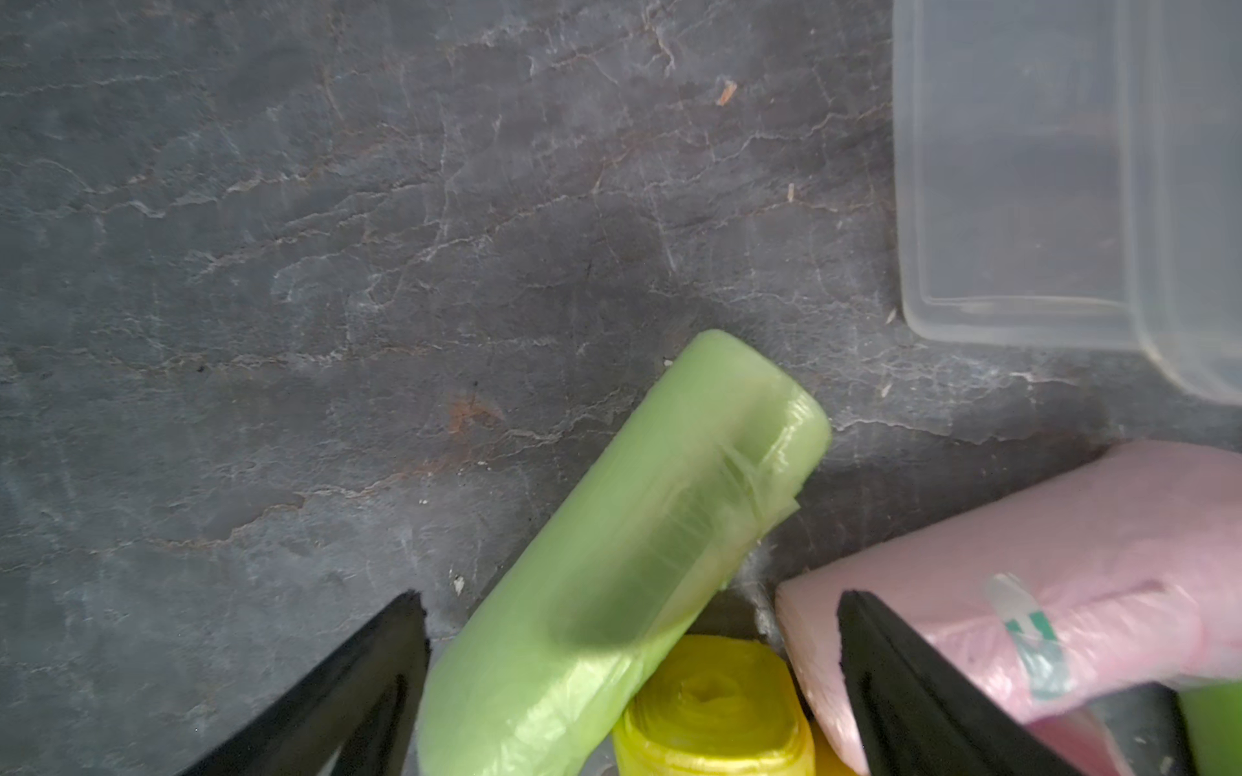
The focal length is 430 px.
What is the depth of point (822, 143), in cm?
15.2
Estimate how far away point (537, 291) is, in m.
0.155
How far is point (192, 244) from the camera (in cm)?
15.7
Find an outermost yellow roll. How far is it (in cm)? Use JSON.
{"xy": [713, 718], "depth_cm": 12.3}
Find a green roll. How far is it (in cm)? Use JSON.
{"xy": [696, 478], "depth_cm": 11.2}
